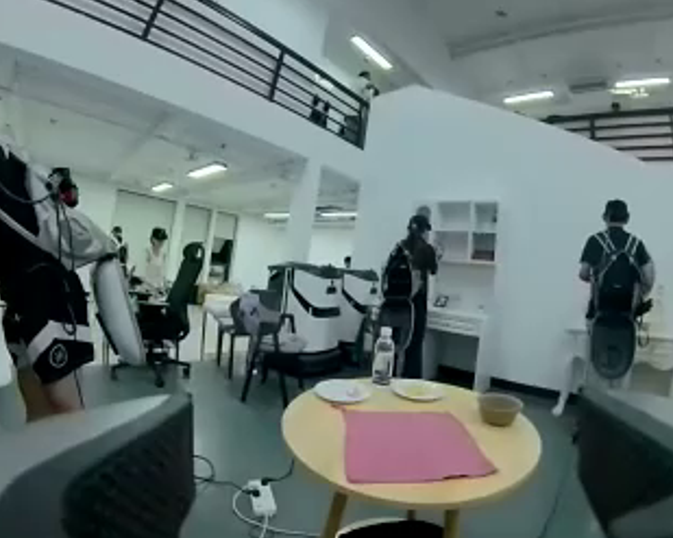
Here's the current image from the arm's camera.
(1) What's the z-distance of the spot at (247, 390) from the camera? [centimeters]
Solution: 251.2 cm
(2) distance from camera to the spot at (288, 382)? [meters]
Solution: 2.937 m
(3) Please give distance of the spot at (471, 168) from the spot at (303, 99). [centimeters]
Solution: 231.6 cm
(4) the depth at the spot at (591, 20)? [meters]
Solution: 3.601 m
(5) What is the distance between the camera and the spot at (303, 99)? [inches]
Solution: 154.8 in
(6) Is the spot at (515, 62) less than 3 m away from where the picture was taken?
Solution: no
